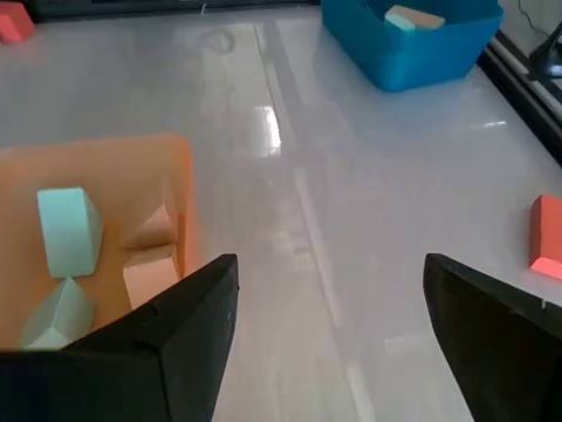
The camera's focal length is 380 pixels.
ok so the spot at pixel (227,92) and the orange tray at (183,176), which one is further away from the camera in this shot
the spot at pixel (227,92)
Give me the depth of the spot at pixel (32,277).
~25.4 cm
Camera-to-spot at pixel (138,104) range?
~37.3 cm
